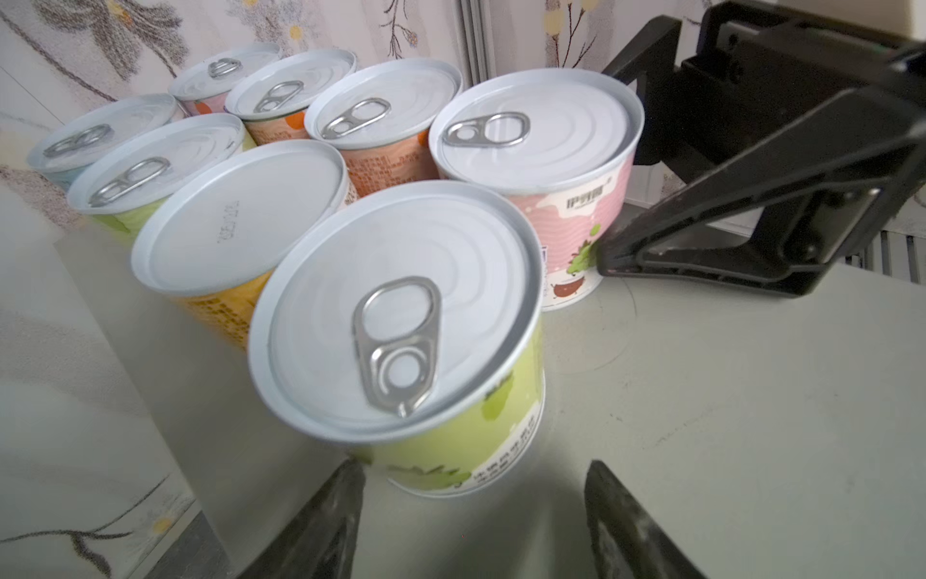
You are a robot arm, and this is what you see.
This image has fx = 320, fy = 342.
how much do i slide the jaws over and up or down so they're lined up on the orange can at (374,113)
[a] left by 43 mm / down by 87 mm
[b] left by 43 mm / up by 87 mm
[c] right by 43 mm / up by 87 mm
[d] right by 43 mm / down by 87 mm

[b]

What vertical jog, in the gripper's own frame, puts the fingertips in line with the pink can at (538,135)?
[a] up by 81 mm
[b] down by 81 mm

[a]

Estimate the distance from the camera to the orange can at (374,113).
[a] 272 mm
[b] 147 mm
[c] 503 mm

[b]

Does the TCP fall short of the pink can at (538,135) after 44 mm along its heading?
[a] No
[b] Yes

[b]

